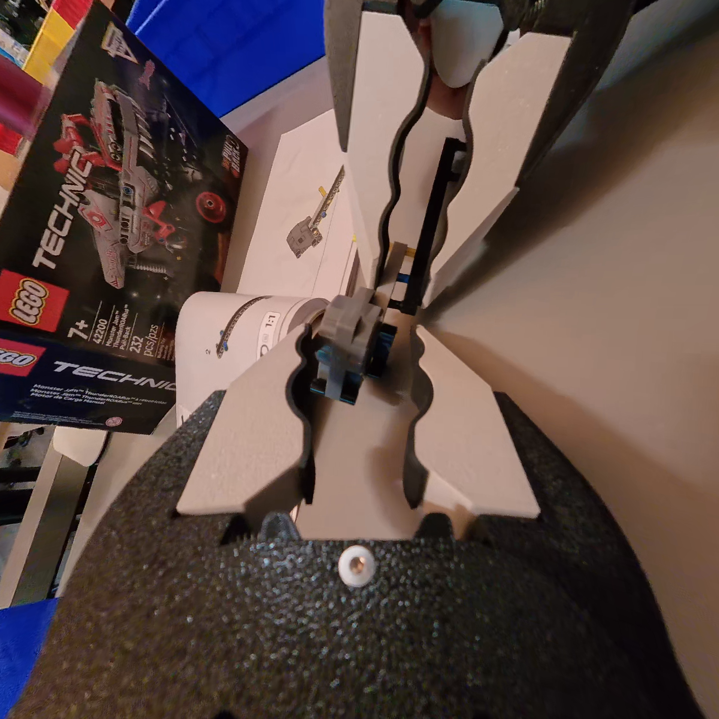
Point x=166, y=199 is at a depth of 25.7 cm.
Measured from the camera, point x=392, y=444 sits behind point x=563, y=522 by 10.5 cm.
The camera is separated from point x=667, y=434 by 11.0 cm.
Depth-wise, of point x=45, y=110 and point x=591, y=35, the nearer is point x=591, y=35.
Point x=392, y=444 and point x=548, y=33 sit about 16.9 cm from each other.
